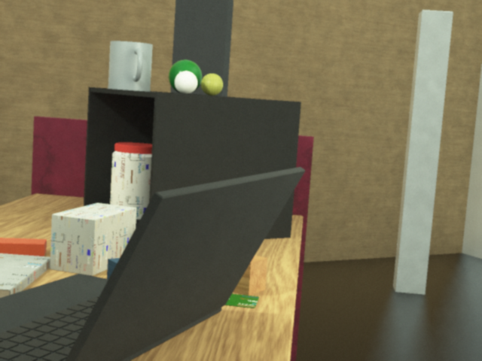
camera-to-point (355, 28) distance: 4.3 meters
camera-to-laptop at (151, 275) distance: 0.6 meters
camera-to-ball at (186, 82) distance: 1.4 meters
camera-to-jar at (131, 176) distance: 1.4 meters
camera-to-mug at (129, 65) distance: 1.4 meters
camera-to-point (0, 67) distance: 3.4 meters
